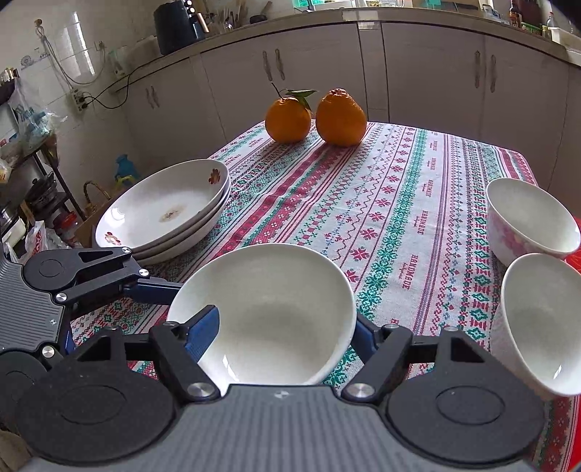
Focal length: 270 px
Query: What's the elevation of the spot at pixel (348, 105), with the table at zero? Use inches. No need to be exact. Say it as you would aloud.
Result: three inches
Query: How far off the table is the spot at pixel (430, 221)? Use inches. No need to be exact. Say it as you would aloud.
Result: zero inches
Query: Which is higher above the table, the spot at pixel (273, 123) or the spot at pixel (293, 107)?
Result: the spot at pixel (293, 107)
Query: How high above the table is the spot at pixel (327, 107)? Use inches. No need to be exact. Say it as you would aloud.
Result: three inches
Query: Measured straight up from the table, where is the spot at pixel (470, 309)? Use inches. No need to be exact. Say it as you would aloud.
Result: zero inches
